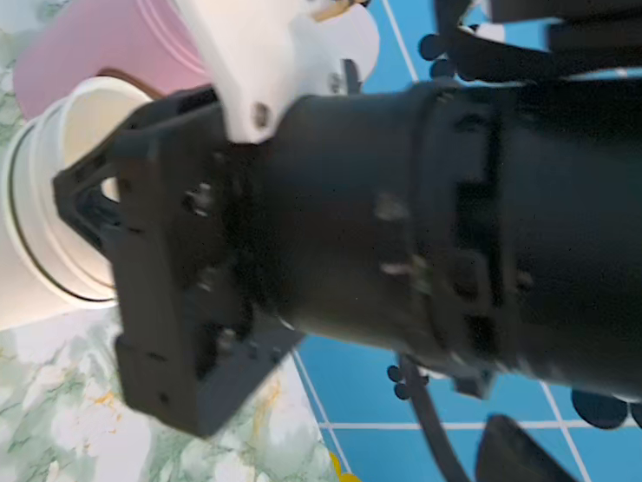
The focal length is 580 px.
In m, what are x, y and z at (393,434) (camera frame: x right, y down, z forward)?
(0.057, 0.154, 0.586)

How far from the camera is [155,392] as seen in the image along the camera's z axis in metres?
0.13

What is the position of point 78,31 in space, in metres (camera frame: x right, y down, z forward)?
(-0.153, -0.123, 0.335)

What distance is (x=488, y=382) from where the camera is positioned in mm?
127

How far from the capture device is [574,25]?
0.11m

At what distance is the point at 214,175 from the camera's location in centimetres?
12.8

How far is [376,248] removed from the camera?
12.1 centimetres

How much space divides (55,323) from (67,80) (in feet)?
0.48

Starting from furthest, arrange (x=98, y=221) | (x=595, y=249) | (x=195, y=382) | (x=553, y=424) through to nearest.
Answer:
(x=553, y=424) → (x=98, y=221) → (x=195, y=382) → (x=595, y=249)

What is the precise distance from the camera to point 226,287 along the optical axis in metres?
0.14

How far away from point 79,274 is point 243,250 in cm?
11.4

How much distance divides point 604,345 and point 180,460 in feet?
1.19

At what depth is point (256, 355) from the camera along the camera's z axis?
0.15 m

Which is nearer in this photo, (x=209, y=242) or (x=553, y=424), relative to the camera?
(x=209, y=242)

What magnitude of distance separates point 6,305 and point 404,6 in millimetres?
388

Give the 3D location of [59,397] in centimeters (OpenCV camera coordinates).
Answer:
(-15.9, 8.7, 35.4)

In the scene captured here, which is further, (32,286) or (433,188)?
(32,286)

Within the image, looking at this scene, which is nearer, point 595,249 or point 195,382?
point 595,249

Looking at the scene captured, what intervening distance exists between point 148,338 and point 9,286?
14.5 centimetres

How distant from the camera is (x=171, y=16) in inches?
11.83

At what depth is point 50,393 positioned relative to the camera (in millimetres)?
350

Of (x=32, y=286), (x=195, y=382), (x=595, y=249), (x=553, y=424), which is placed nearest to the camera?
(x=595, y=249)

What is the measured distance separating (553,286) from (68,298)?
7.42 inches
